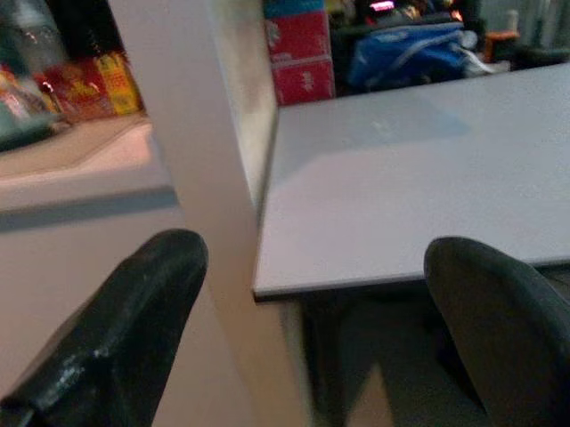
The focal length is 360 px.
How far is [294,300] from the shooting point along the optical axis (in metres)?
0.296

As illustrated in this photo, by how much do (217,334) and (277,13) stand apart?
29.09 inches

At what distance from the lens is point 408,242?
1.034 ft

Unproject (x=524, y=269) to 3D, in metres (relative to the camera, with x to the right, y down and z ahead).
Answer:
(0.047, 0.011, 0.072)

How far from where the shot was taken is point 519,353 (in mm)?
65

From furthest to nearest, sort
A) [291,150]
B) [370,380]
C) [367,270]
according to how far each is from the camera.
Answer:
[370,380], [291,150], [367,270]

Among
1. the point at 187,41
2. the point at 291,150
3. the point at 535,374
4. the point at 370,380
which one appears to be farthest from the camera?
the point at 370,380

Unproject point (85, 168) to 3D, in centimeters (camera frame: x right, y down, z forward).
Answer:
(-24.2, -5.3, 43.3)

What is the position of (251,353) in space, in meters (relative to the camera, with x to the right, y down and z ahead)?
(-0.057, 0.222, 0.572)

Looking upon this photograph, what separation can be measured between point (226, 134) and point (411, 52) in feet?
2.304

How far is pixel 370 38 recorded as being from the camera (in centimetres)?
94.6

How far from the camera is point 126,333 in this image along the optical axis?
0.061 meters

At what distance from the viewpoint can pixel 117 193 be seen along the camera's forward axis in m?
0.447

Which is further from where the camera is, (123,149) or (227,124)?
(123,149)

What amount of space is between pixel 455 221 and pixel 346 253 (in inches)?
4.24

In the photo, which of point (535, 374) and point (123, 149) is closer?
point (535, 374)

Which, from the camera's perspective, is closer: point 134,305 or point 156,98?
point 134,305

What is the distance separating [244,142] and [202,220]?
0.109 meters

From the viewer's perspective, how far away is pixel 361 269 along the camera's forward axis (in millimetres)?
292

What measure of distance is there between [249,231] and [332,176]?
0.128 m

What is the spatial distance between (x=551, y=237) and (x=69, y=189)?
0.513 metres

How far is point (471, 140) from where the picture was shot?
19.95 inches

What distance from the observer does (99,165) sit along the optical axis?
16.91 inches
